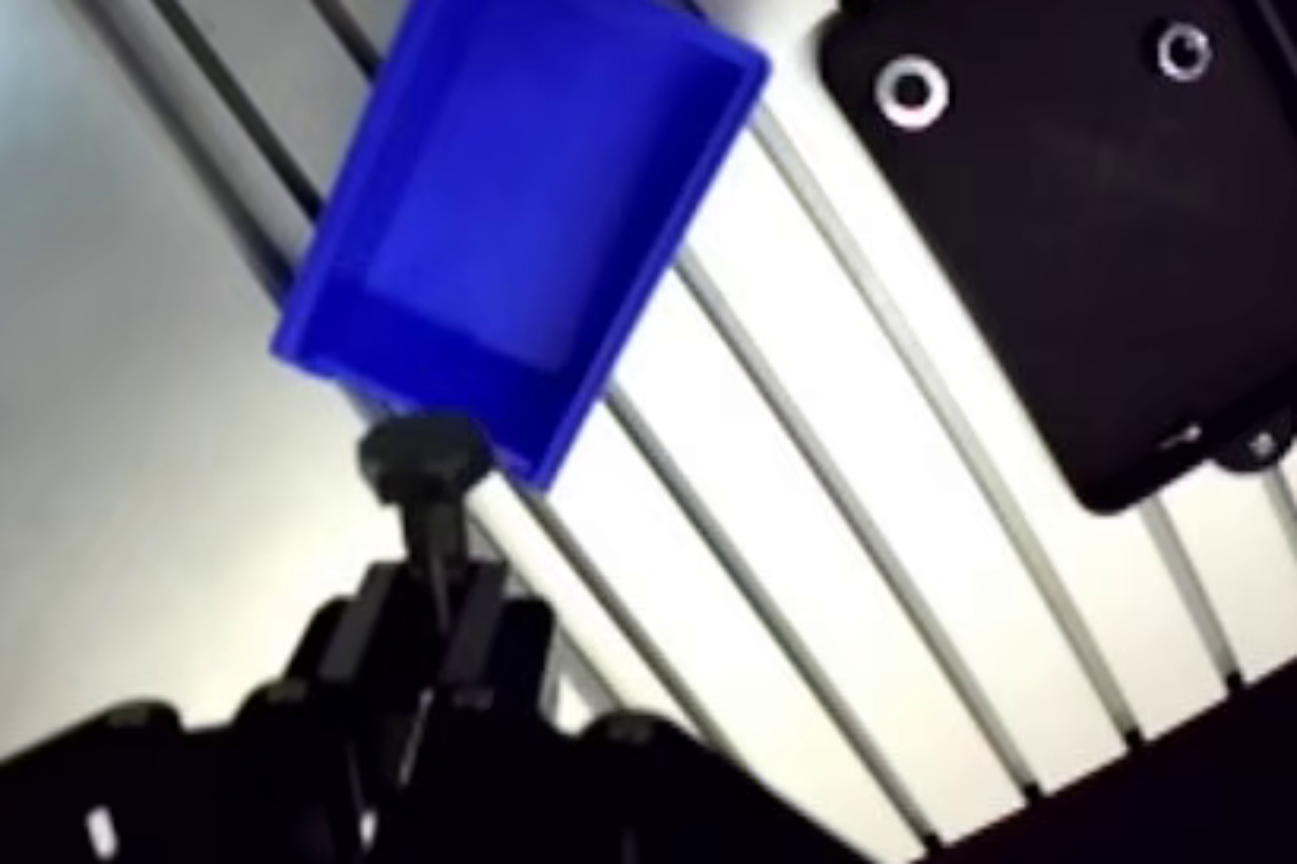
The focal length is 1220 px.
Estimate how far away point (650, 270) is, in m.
0.354
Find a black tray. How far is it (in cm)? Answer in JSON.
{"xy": [1102, 144], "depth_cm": 38.7}
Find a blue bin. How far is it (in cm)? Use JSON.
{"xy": [564, 99], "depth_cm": 40.2}
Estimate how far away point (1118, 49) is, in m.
0.374
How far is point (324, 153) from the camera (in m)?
0.417
